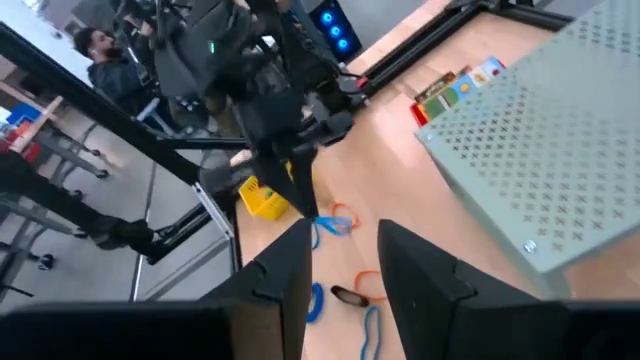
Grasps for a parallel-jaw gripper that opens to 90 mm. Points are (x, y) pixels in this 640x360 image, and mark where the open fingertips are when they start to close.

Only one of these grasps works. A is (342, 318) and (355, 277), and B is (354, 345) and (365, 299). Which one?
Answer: A

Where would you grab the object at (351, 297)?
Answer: [[346, 311], [355, 284]]

